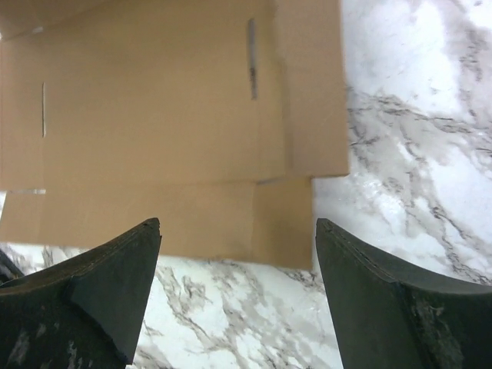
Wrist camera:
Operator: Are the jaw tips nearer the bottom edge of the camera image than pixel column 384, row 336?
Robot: No.
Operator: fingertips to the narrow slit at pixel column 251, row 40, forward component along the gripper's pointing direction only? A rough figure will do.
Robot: Approx. 0.20 metres.
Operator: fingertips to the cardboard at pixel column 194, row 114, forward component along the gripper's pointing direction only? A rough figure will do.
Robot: Approx. 0.15 metres.
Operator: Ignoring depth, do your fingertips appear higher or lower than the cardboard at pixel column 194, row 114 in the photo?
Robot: Lower.
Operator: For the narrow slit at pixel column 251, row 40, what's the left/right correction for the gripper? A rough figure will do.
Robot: 0.01 metres to the right.
